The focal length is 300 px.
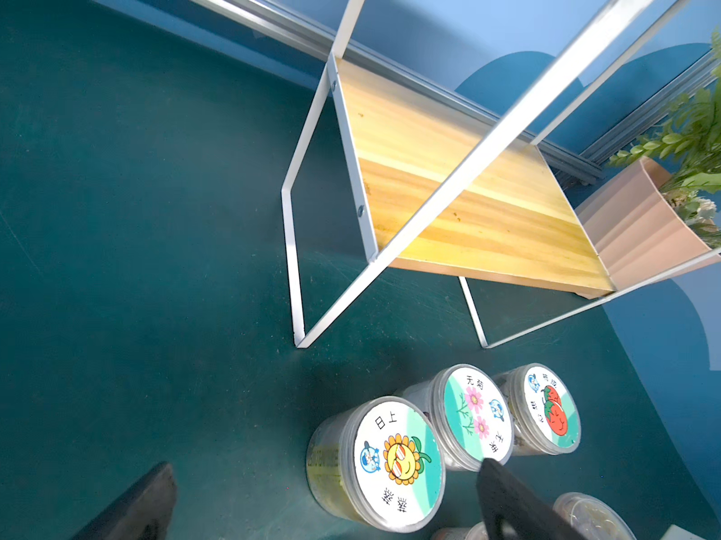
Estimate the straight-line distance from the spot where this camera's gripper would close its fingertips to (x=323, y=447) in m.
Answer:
0.16

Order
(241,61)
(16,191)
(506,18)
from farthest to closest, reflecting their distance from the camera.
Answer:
(506,18) > (241,61) > (16,191)

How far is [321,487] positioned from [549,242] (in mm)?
287

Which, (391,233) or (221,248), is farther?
(221,248)

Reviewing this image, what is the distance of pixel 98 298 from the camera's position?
0.23 meters

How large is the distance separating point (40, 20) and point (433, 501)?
59.1 cm

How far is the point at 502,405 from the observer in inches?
11.18

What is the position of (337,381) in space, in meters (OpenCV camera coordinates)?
(-0.025, 0.107, 0.301)

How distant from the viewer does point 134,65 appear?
1.159ft

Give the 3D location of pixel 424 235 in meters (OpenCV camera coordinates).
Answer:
(0.042, -0.021, 0.215)

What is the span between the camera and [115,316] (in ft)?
0.74

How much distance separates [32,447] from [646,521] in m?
0.70

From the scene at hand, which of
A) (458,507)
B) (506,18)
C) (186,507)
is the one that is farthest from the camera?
(506,18)

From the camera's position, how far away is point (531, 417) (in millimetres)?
297

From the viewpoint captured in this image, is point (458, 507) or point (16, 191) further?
point (458, 507)

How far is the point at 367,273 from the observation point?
0.20 meters

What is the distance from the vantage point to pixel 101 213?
258 millimetres

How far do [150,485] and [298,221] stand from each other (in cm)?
31.8

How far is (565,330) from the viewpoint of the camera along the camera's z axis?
1.835 feet

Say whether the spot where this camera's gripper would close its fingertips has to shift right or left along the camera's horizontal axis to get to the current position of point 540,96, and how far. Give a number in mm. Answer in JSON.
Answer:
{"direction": "right", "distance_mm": 70}

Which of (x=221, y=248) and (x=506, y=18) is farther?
(x=506, y=18)

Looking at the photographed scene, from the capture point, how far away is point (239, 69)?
1.453 feet

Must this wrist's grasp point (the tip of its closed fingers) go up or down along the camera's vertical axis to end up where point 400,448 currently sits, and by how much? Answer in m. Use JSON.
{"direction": "down", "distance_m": 0.063}

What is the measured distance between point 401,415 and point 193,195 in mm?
289

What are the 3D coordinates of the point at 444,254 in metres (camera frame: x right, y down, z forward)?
(0.056, -0.009, 0.217)

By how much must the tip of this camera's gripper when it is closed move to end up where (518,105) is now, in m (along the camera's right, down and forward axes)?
(0.065, -0.110, 0.026)

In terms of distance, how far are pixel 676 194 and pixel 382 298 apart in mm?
525
